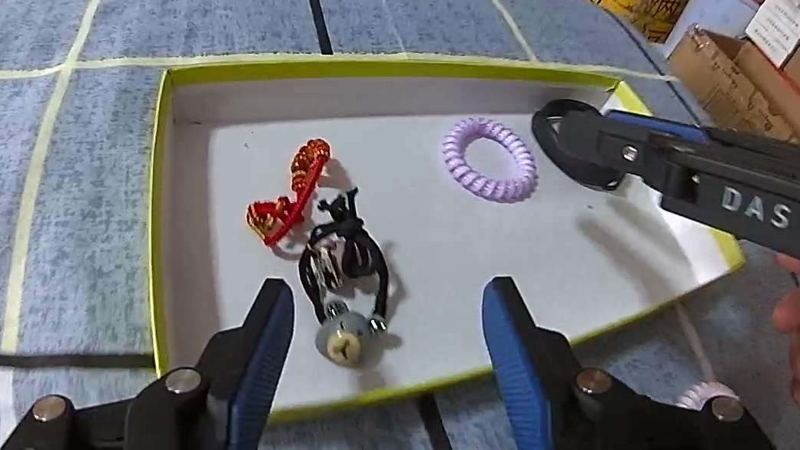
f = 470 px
How wide does the lilac coil at 506,191 measure?
Answer: Maybe 5.3 cm.
Estimate how far from the lens the tray at 591,261 is.
Answer: 21.9 cm.
I'd like the distance from the camera to the lilac coil at 506,191.
Answer: About 22.7 cm.
